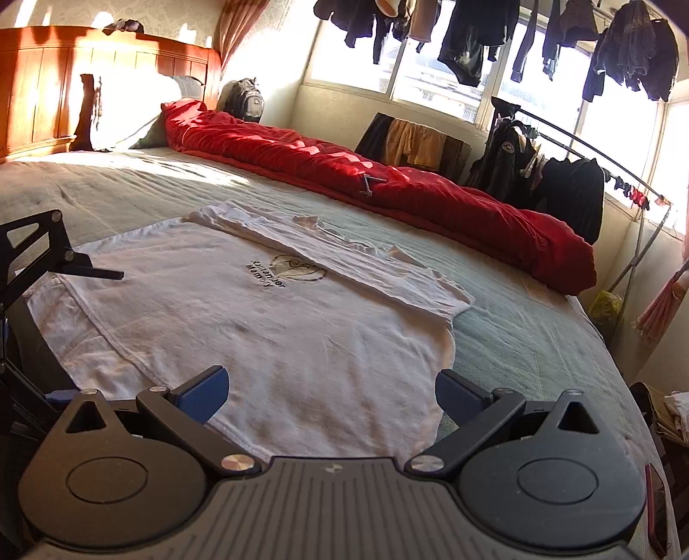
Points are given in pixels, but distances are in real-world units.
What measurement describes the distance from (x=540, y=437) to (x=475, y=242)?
0.897m

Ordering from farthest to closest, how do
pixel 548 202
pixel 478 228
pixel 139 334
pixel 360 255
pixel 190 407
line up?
pixel 548 202 → pixel 478 228 → pixel 360 255 → pixel 139 334 → pixel 190 407

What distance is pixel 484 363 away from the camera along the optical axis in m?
0.361

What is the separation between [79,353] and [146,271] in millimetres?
147

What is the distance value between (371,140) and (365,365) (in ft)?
6.264

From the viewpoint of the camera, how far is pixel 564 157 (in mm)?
1817

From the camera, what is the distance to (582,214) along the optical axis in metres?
1.371

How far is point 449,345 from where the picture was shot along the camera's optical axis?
35.7 centimetres

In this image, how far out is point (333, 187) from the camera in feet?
3.117

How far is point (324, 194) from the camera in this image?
0.930 metres

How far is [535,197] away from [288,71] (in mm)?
2226

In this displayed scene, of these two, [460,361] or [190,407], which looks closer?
[190,407]

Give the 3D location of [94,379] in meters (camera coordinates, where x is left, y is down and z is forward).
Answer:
(0.191, 0.067, 0.199)

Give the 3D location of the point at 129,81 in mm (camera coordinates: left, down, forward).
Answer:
(876, -925, 937)

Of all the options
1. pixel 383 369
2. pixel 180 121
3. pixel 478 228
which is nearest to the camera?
pixel 383 369

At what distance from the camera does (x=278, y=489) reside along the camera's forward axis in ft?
0.163

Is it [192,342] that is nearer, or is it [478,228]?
[192,342]

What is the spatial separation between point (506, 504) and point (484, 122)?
2.747 metres

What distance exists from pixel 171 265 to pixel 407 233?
58.3 centimetres

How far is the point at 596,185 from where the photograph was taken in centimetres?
126.7

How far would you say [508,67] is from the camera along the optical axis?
1.737 m

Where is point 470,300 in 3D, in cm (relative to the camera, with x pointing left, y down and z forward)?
(-23.0, 0.6, 50.1)

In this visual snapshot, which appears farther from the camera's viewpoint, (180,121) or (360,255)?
(180,121)
